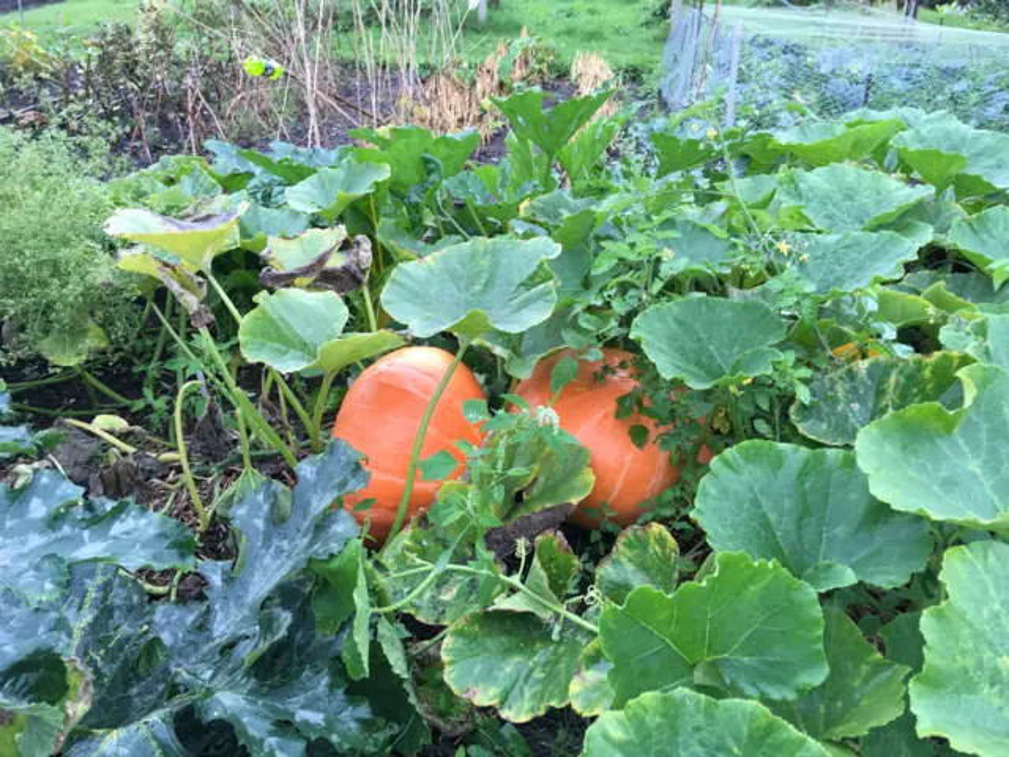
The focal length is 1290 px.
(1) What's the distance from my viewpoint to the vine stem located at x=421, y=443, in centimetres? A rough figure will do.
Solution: 222 cm
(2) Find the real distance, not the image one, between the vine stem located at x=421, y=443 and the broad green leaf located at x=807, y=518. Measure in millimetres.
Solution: 706 mm
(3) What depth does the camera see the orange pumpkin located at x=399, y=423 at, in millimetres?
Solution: 2327 mm
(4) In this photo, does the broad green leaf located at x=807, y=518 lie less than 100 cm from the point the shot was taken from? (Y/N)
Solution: N
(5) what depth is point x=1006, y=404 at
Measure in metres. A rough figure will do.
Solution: 1.80 m
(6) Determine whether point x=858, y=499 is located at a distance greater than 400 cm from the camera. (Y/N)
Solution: N
